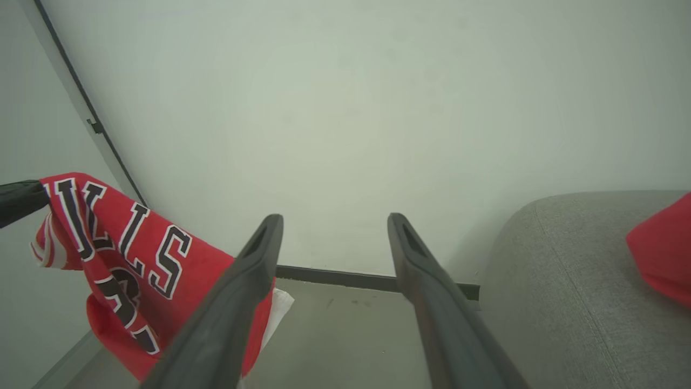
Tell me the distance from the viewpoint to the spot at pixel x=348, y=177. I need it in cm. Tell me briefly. Approximately 52.1 cm.
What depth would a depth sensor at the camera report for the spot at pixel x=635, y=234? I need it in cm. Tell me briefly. Roughly 20.7 cm.
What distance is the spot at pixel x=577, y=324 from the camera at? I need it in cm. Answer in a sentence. That's 22.5 cm.
